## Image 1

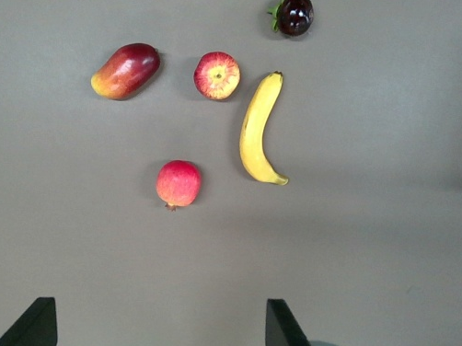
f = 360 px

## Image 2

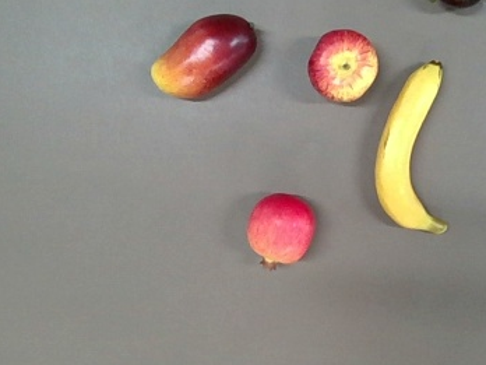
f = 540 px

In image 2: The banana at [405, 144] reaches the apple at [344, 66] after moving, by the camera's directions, 7.1 centimetres left, 7.5 centimetres up and 3.5 centimetres back.
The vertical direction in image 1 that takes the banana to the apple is up.
